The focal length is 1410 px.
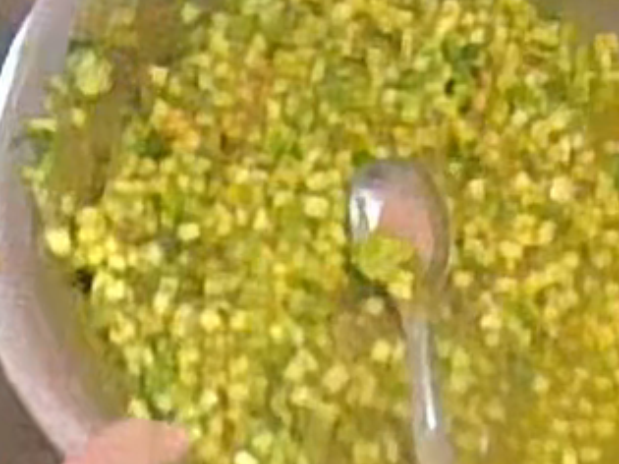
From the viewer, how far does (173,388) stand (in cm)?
60.0

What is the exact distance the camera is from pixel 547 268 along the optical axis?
650 mm

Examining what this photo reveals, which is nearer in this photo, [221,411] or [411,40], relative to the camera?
[221,411]

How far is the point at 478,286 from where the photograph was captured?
644 millimetres

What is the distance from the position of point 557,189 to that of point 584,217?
1.9 cm

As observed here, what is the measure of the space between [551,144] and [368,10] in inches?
4.55

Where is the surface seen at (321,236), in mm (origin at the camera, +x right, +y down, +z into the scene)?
(6, 2, 667)

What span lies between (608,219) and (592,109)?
7.5 cm

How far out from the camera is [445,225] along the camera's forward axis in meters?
0.657

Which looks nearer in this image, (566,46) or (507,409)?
(507,409)

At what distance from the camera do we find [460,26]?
0.723 m

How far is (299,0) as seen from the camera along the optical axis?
70.5 centimetres

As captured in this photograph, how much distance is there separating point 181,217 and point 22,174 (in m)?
0.078

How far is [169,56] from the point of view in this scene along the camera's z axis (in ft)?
2.212

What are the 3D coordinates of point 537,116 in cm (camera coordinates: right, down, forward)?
(11.3, -5.7, 69.4)

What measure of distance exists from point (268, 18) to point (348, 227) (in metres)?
0.113

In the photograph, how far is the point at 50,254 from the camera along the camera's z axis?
23.20 inches

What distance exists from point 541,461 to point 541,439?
1.0cm

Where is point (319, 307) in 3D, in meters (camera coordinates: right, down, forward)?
(0.005, 0.034, 0.647)

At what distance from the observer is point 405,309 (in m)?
0.644

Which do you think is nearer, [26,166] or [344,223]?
[26,166]
